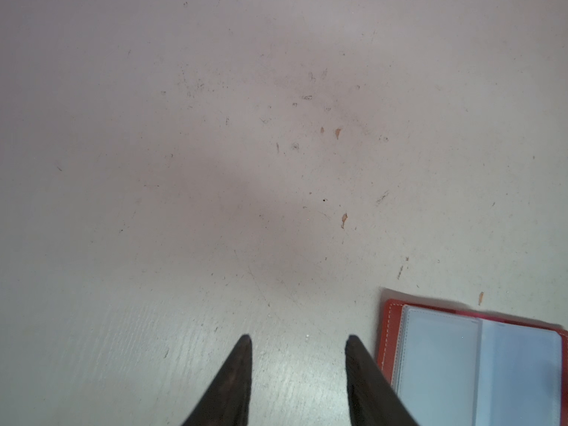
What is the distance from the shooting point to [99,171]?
7.01 inches

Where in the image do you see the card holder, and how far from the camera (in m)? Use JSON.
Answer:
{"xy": [482, 376], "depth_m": 0.176}

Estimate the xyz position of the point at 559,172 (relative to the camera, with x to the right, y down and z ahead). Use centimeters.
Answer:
(24.1, -3.3, 20.2)

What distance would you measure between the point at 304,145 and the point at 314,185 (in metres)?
0.03

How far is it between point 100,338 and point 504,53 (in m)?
0.38

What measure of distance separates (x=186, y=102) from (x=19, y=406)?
20.5cm

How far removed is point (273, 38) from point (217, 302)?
0.626ft

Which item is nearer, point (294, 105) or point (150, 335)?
point (150, 335)

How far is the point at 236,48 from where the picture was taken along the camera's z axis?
0.19m

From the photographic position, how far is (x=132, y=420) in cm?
16.4

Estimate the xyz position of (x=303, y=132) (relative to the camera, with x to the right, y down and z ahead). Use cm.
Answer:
(1.5, -5.8, 19.0)

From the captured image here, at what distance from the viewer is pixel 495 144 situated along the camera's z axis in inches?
7.89

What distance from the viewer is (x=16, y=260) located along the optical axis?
16.9cm

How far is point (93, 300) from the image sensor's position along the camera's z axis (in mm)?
170

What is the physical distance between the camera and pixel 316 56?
0.647 feet

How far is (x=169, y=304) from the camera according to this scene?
0.17 metres
